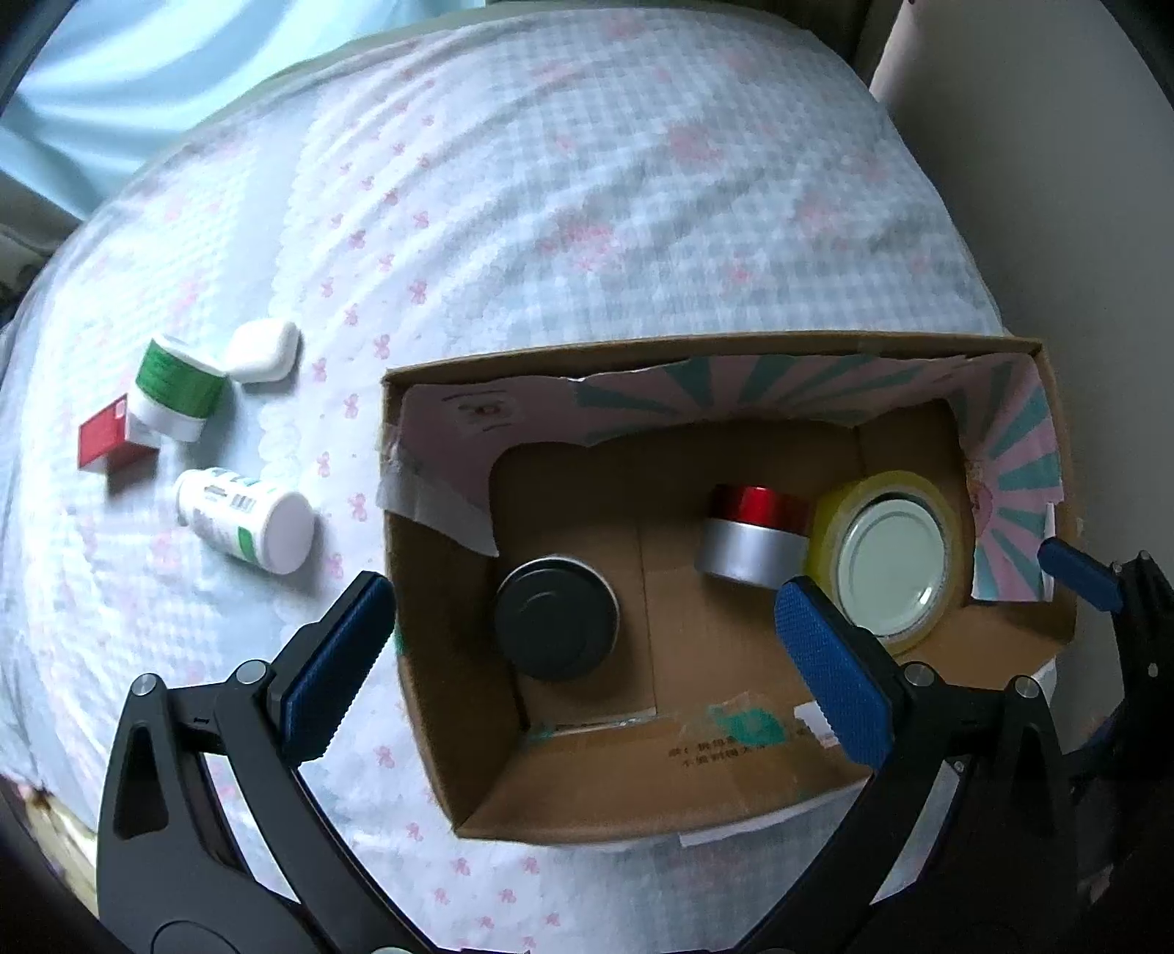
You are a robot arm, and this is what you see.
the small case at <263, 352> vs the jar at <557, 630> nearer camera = jar
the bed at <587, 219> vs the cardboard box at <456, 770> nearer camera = cardboard box
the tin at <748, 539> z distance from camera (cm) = 16.8
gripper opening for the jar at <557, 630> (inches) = 2.0
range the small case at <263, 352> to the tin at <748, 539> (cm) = 30.3
